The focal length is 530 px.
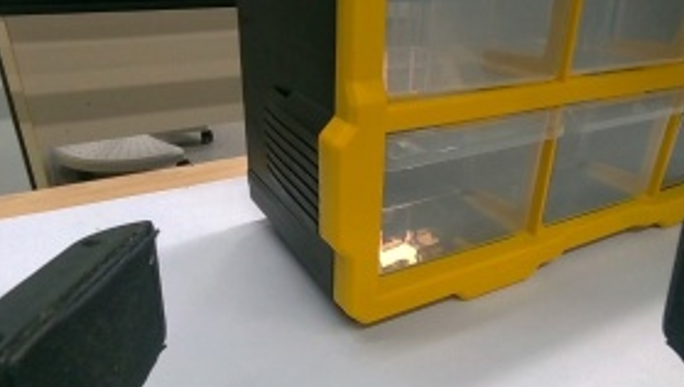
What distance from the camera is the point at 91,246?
0.082 meters

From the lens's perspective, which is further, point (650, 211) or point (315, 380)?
point (650, 211)

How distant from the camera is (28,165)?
1298 millimetres

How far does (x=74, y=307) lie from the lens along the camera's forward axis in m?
0.067

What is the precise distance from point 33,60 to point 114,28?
19.3 cm

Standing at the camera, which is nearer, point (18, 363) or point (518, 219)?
point (18, 363)

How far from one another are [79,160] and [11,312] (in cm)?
157.6

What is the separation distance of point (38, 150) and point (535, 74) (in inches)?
52.00

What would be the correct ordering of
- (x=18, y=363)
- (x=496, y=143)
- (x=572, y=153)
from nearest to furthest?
(x=18, y=363) → (x=496, y=143) → (x=572, y=153)

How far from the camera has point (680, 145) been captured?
0.384 metres

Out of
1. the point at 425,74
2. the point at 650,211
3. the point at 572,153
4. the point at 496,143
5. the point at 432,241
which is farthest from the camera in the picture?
the point at 650,211

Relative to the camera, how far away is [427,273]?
0.290 meters

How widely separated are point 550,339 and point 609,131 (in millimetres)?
146

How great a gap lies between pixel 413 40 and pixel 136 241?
182 millimetres

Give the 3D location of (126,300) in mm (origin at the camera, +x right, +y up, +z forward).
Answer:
(-32, -16, 79)

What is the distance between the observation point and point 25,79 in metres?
1.241

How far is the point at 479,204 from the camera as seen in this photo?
30.5cm

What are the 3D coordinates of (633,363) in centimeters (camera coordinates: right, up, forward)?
(14.7, -8.6, 26.1)

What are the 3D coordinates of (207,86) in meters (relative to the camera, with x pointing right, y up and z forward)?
(-0.366, 0.290, 1.469)

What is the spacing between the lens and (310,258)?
0.301 m

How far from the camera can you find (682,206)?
15.25 inches

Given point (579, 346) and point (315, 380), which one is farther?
point (579, 346)

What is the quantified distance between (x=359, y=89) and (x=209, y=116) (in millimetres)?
1351
